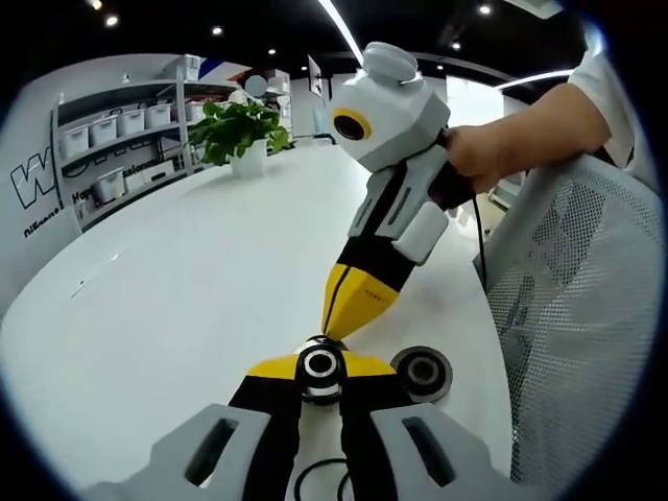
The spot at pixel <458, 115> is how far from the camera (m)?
The camera is 3.935 meters from the spot at pixel <458, 115>.
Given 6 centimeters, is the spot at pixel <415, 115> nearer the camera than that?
no
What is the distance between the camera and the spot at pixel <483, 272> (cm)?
Approximately 20.3 centimeters.
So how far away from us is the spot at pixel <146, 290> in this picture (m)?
It's roughly 0.206 meters from the lens.
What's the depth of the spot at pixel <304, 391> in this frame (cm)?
10.8 centimeters or so.
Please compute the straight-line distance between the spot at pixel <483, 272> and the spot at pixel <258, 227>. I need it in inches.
That's roughly 12.7 inches.
